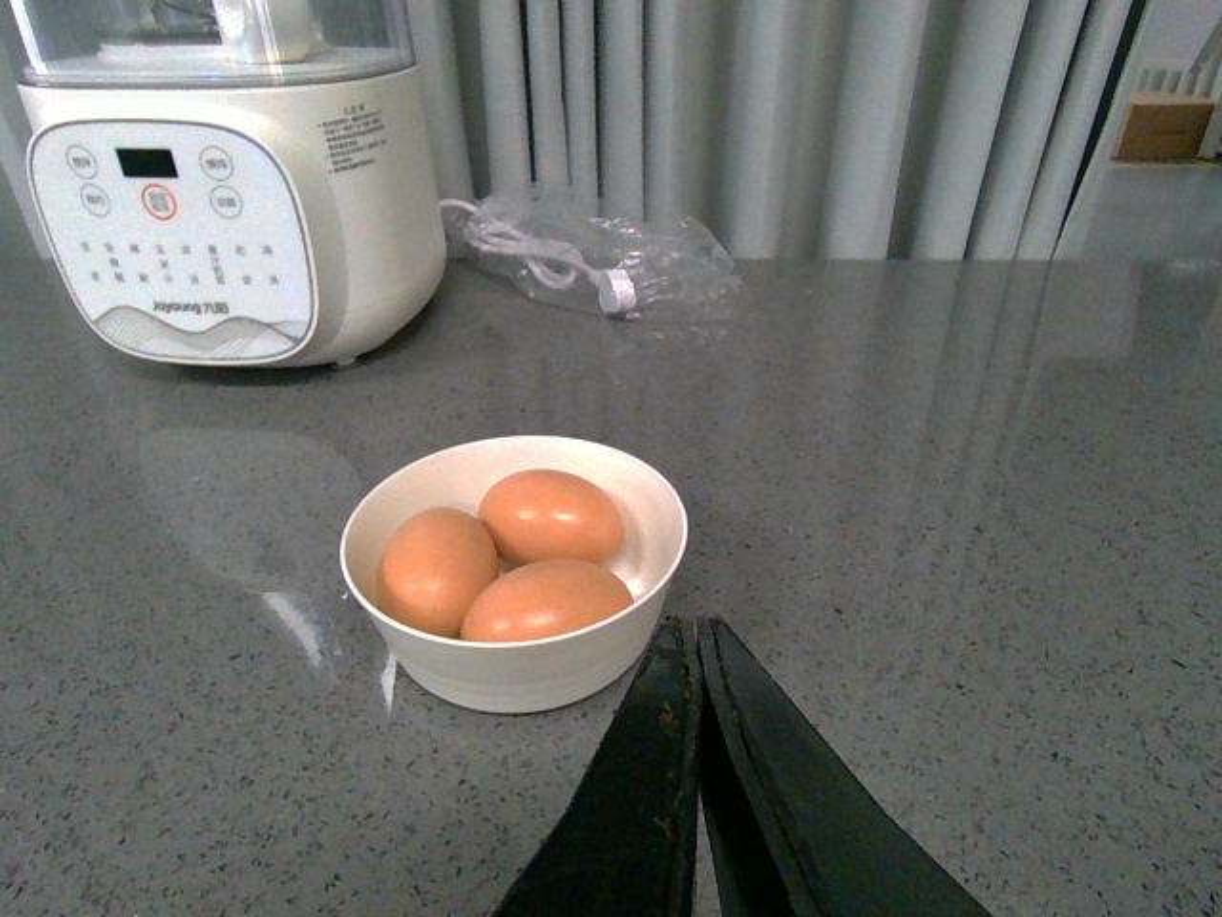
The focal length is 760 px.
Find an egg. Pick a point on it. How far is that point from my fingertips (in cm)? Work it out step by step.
Where the fingertips would meet: pixel (672, 639), depth ~ 10.0 cm
Egg: pixel (541, 600), depth ~ 23.3 cm
Forward = object depth - fingertip depth = 23.3 - 10.0 = 13.3 cm
Right of the fingertips ~ -3.0 cm
Down from the fingertips ~ 1.8 cm
Total distance = sqrt(forward**2 + right**2 + down**2) = sqrt(13.3**2 + (-3.0)**2 + 1.8**2) = 13.8 cm
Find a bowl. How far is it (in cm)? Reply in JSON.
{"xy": [548, 673], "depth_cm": 22.8}
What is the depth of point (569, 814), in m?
0.07
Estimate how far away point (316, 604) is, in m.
0.30
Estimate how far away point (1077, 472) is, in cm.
37.3
